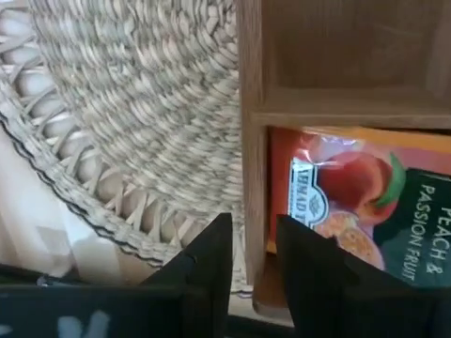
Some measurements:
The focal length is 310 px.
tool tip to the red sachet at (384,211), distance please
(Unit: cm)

4.6

